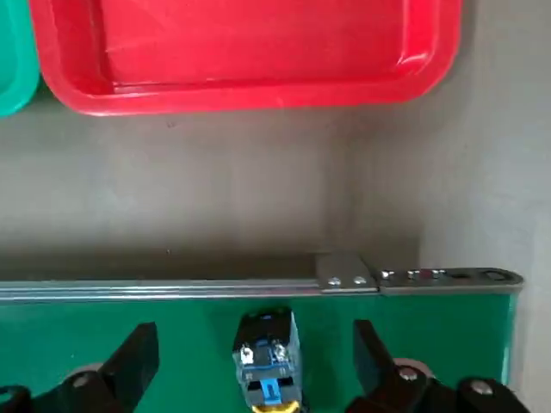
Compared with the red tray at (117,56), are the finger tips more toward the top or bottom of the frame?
bottom
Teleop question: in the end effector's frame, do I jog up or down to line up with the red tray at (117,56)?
up
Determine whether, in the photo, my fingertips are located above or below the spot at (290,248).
below
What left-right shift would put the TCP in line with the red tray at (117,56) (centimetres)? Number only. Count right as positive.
-10.6
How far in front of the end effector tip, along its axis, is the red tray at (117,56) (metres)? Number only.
0.100
